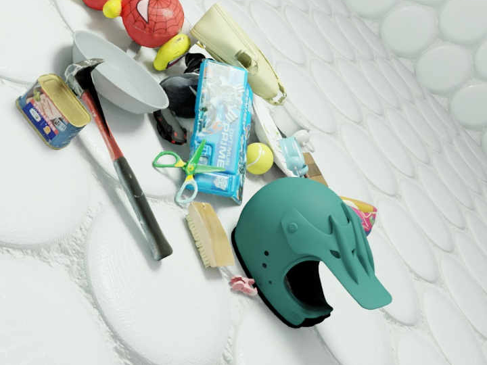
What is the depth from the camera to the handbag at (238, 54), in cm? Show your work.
Edge pixels: (201, 16), (284, 100)
True span across the line of sight: about 24.6 cm
Span in the image = sqrt((284 - 201)^2 + (100 - 16)^2) = 118 px
Focal length: about 620 px
Distance = focal length * true span / span in the image = 620 * 24.6 / 118 = 129.3 cm
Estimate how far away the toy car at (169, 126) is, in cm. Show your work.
Edge pixels: (155, 111), (182, 144)
True span across the line of sight: about 7.8 cm
Span in the image = sqrt((182 - 155)^2 + (144 - 111)^2) = 43 px
Distance = focal length * true span / span in the image = 620 * 7.8 / 43 = 112.5 cm
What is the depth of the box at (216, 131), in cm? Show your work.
Edge pixels: (226, 64), (213, 194)
True span across the line of sight: about 24.4 cm
Span in the image = sqrt((226 - 213)^2 + (194 - 64)^2) = 131 px
Distance = focal length * true span / span in the image = 620 * 24.4 / 131 = 115.5 cm
